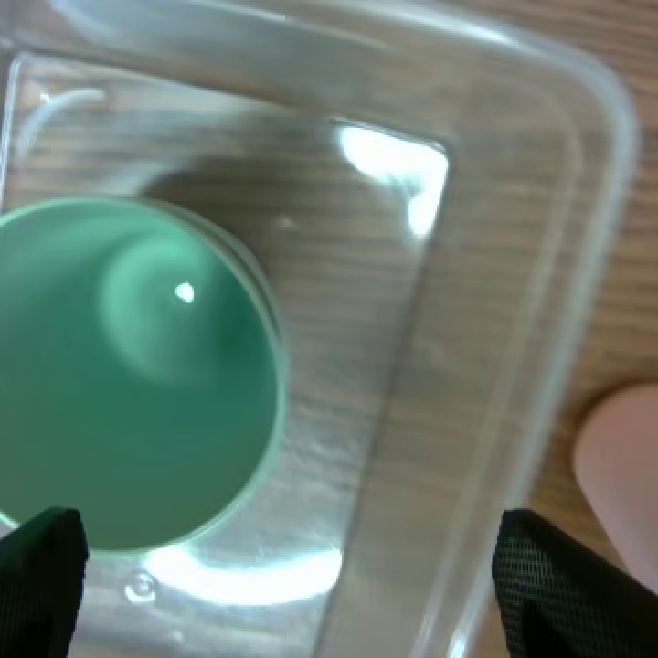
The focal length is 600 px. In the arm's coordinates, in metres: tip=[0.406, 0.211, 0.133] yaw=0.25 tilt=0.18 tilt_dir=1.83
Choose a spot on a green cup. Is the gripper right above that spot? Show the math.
Green cup: at (105, 353)
Where the gripper would land: (282, 330)
Offset right in the picture: about -0.063 m
Offset up in the picture: about -0.004 m
Picture right, in the arm's axes = (cos(yaw), sin(yaw)) = (cos(0.25), sin(0.25)) = (0.969, 0.247)
Picture up, in the arm's axes = (-sin(yaw), cos(yaw)) = (-0.247, 0.969)
Move = offset right * picture right + offset up * picture up = -0.063 * (0.969, 0.247) + (-0.004) * (-0.247, 0.969) = (-0.060, -0.019) m
Target = tip + move = (0.406, 0.211) + (-0.060, -0.019) = (0.346, 0.192) m
Distance to move = sqrt((-0.060)^2 + (-0.019)^2) = 0.063 m
Lined up (within 0.02 m)? 0.063 >= 0.02, so no
